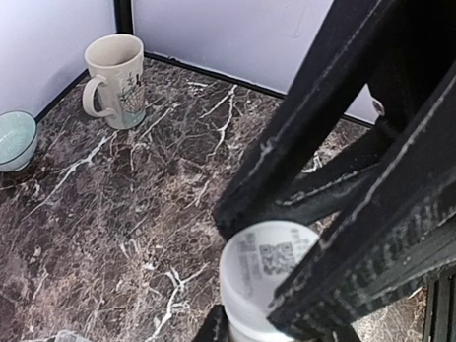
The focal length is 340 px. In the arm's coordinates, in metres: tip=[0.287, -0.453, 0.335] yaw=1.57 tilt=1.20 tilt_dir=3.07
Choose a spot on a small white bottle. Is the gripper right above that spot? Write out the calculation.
Small white bottle: pixel (259, 256)
Spot straight below the gripper: (275, 317)
Error right in the image: about -0.009 m
Error up in the image: about 0.006 m
Image right, in the arm's axes = (cos(yaw), sin(yaw)) = (cos(1.57), sin(1.57)) = (0.001, 1.000)
Image up, in the arm's axes = (-sin(yaw), cos(yaw)) = (-1.000, 0.001)
Move = error right * image right + error up * image up = -0.009 * (0.001, 1.000) + 0.006 * (-1.000, 0.001) = (-0.006, -0.009) m
Target = tip + move = (0.287, -0.453) + (-0.006, -0.009) = (0.281, -0.462) m
Length of the move = sqrt((-0.006)^2 + (-0.009)^2) = 0.011 m
Lined up (within 0.02 m)? 0.011 < 0.02, so yes
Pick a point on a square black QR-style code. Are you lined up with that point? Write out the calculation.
Square black QR-style code: pixel (279, 261)
Spot straight below the gripper: (275, 317)
Error right in the image: about -0.004 m
Error up in the image: about 0.005 m
Image right, in the arm's axes = (cos(yaw), sin(yaw)) = (cos(1.57), sin(1.57)) = (0.001, 1.000)
Image up, in the arm's axes = (-sin(yaw), cos(yaw)) = (-1.000, 0.001)
Move = error right * image right + error up * image up = -0.004 * (0.001, 1.000) + 0.005 * (-1.000, 0.001) = (-0.005, -0.004) m
Target = tip + move = (0.287, -0.453) + (-0.005, -0.004) = (0.282, -0.457) m
Length of the move = sqrt((-0.005)^2 + (-0.004)^2) = 0.006 m
Lined up (within 0.02 m)? 0.006 < 0.02, so yes
